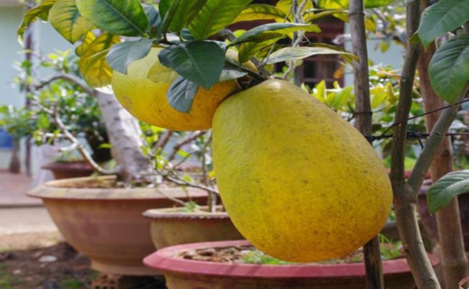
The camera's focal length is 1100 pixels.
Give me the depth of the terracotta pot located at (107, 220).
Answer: 3.02 m.
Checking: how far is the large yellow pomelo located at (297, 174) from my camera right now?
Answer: 1.29 m.
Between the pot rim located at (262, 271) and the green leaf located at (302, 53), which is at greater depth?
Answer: The pot rim.
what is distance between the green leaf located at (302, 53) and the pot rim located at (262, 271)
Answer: 0.61 m.
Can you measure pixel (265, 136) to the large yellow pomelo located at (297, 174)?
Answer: 0.06 m.
